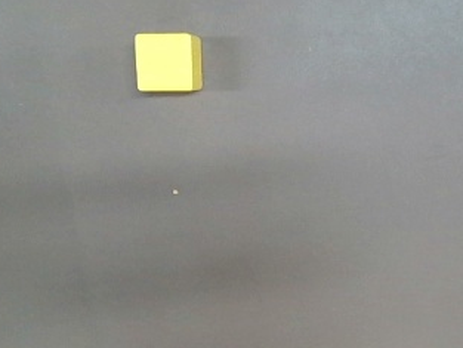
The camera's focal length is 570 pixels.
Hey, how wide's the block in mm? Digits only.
56
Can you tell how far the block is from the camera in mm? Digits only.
490
